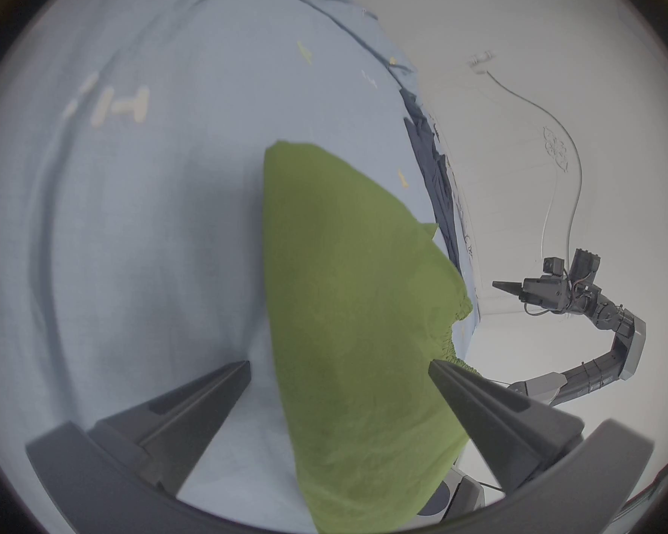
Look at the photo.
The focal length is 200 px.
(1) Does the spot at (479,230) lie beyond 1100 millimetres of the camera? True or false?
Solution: False
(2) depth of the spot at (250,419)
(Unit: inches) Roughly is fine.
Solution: The camera is 3 inches from the spot at (250,419).
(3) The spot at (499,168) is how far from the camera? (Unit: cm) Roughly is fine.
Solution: The camera is 65 centimetres from the spot at (499,168).
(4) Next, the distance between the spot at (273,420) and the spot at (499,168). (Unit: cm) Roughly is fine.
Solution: Around 110 centimetres.
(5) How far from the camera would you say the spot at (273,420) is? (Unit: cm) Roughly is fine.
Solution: The camera is 8 centimetres from the spot at (273,420).
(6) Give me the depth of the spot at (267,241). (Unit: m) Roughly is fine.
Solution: The camera is 0.10 metres from the spot at (267,241).
